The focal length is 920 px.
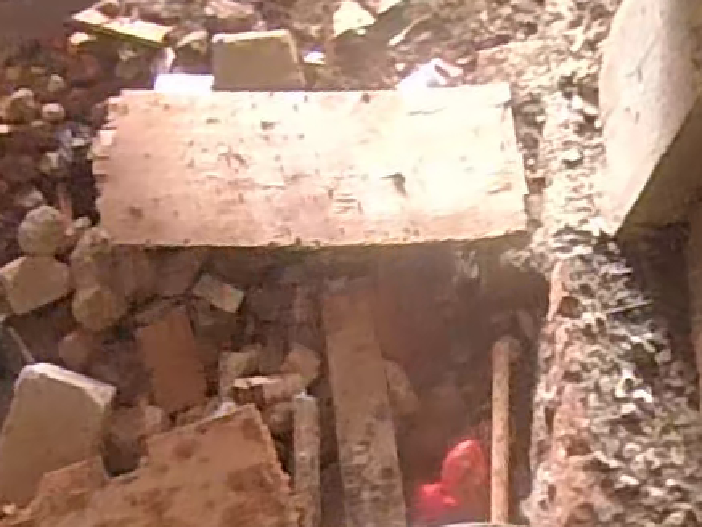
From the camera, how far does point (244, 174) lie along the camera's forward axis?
1475mm

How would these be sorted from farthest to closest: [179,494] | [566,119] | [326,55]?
[326,55] → [566,119] → [179,494]

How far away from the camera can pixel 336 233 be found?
1439mm

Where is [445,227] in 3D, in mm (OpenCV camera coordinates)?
(145, -55, 1409)

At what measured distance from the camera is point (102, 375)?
141.0 cm

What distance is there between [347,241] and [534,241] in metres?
0.28

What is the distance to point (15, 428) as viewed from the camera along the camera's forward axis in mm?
1255

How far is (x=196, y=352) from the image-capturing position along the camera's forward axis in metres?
1.42

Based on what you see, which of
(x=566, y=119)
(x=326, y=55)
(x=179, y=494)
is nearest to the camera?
(x=179, y=494)

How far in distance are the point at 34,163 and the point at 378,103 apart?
589 millimetres

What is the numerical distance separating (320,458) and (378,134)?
53.3 cm

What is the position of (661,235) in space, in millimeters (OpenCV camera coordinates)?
(413, -37, 1230)

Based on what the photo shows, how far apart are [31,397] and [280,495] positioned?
36.7cm

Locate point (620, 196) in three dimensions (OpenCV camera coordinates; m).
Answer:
(0.394, -0.097, 1.349)

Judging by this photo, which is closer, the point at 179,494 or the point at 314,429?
the point at 179,494

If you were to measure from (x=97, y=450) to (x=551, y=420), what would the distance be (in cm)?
60.8

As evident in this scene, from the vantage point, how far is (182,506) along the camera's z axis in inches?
47.61

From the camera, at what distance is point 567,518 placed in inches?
43.22

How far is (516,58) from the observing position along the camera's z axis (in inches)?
61.87

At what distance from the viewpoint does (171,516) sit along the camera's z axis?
1207mm

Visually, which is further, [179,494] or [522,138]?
[522,138]

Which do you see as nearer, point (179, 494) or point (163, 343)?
point (179, 494)

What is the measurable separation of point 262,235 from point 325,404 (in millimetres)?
275
